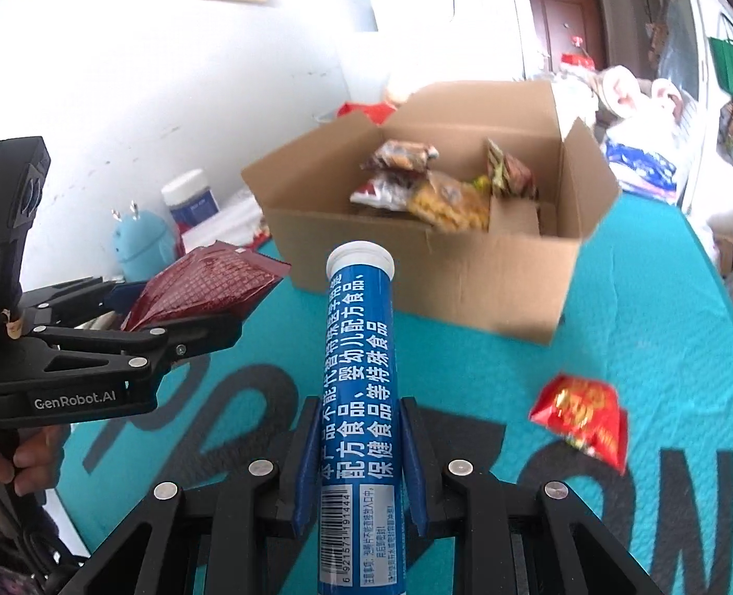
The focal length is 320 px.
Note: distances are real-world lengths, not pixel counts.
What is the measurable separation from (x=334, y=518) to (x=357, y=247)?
111 millimetres

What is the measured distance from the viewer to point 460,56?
0.438m

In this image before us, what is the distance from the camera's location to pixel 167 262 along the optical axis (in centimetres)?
35.1

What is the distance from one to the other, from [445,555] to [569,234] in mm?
216

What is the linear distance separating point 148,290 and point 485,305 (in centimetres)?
21.0

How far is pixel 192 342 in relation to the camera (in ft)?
0.412

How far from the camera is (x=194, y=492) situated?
62 millimetres

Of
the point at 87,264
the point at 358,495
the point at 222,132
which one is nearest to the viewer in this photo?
the point at 358,495

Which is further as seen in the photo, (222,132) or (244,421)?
(222,132)

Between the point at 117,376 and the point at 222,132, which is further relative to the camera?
the point at 222,132

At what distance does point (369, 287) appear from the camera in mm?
131

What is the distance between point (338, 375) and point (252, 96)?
678 mm

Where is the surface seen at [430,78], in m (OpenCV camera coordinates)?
(0.121, -0.416, 0.496)

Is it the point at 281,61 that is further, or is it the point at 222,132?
the point at 281,61

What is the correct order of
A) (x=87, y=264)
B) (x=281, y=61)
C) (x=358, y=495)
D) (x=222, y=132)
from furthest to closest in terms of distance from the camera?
(x=281, y=61), (x=222, y=132), (x=87, y=264), (x=358, y=495)

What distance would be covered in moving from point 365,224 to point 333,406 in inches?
5.01

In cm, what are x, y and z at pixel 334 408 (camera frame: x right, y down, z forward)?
(-1.0, 3.5, 9.8)

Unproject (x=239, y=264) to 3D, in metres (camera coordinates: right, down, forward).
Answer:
(-0.064, -0.018, 0.154)

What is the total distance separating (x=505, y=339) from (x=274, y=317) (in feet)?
0.627

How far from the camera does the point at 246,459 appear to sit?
179 mm

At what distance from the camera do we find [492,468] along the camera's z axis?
0.489 feet

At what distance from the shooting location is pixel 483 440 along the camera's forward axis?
163 millimetres

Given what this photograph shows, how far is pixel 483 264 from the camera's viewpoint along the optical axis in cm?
17.9
